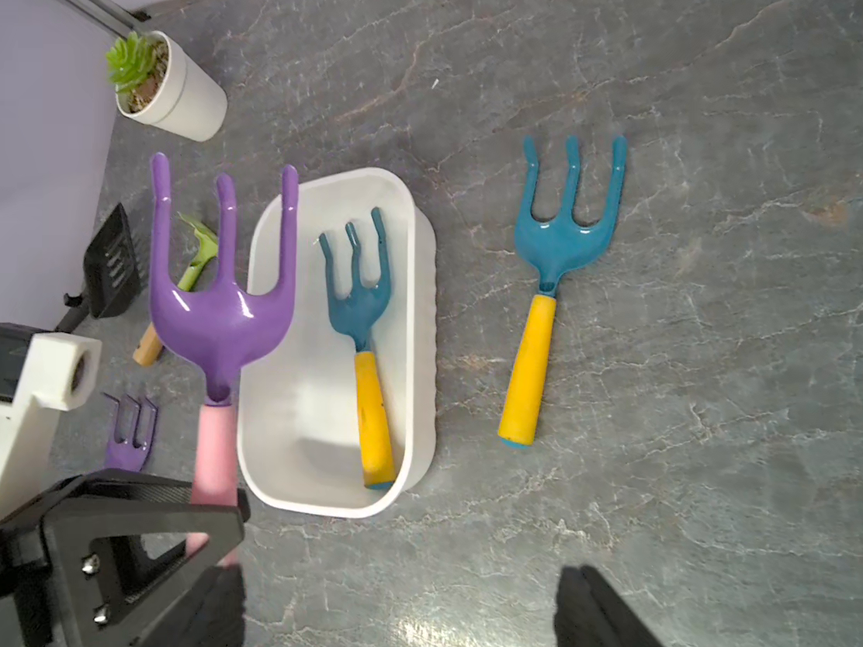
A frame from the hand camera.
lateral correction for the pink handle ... Left.
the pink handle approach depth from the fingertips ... 13.9 centimeters.
